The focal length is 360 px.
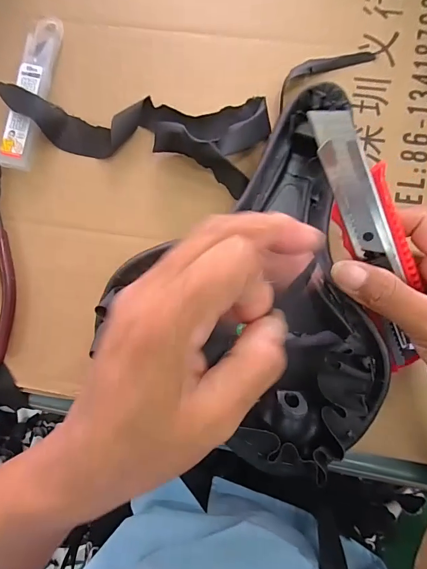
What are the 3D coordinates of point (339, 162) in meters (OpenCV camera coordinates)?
(0.064, -0.062, 0.202)

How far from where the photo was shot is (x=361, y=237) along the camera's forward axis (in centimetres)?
21.4

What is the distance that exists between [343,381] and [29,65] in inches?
12.71

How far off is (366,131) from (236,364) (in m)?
0.240

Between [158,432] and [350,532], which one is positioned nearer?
[158,432]

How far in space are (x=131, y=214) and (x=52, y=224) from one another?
0.063m

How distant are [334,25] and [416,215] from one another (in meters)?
0.185

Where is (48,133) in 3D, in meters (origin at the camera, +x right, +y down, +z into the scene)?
(-0.131, -0.117, 0.281)

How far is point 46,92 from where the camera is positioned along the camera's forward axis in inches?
11.25

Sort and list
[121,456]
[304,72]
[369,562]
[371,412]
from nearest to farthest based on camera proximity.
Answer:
[121,456] < [371,412] < [304,72] < [369,562]

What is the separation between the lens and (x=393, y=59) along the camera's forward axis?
0.993 feet

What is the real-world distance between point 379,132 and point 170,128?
0.515 feet

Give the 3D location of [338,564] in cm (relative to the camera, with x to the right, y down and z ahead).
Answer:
(12.0, 27.2, 33.1)

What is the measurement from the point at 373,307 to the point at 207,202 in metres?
0.143

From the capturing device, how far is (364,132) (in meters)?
0.294

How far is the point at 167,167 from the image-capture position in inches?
11.24

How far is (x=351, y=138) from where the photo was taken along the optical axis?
0.639 feet

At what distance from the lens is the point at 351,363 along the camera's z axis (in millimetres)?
207

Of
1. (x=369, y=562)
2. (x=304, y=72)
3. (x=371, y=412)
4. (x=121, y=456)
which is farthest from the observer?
(x=369, y=562)

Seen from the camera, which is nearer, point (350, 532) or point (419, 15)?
point (419, 15)

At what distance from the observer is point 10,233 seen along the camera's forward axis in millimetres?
270

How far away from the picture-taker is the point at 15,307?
0.261 metres
